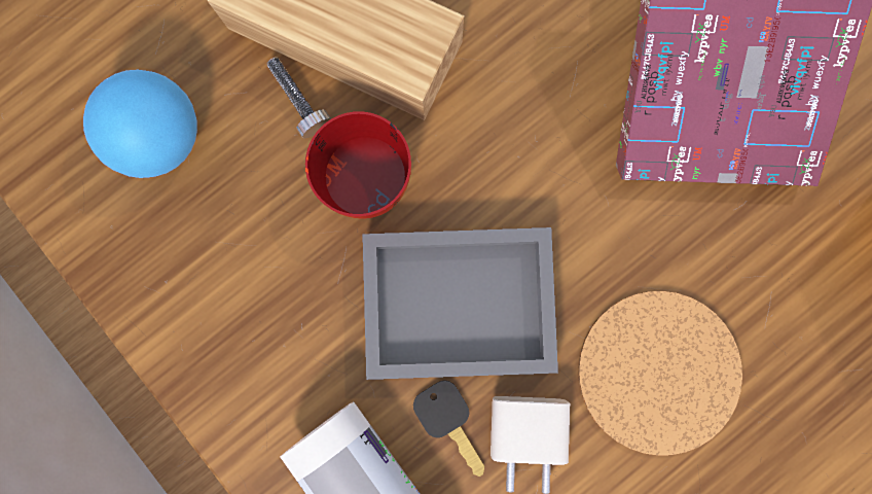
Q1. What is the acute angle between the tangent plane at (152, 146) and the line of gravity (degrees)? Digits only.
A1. 41

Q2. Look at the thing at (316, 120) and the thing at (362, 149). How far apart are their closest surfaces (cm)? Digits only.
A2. 1.1

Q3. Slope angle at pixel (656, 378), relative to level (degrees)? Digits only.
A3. 0

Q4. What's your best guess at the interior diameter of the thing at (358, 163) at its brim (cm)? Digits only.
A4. 5.2

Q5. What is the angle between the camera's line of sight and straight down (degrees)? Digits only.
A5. 5

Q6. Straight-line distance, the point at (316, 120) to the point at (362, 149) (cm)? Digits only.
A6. 3.1

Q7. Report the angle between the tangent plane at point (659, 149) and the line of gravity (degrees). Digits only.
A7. 55

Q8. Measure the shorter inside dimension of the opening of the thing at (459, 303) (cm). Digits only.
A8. 6.3

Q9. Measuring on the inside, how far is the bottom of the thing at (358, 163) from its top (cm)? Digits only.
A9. 3.8

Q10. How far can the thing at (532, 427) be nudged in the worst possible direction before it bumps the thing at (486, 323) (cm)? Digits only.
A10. 1.3

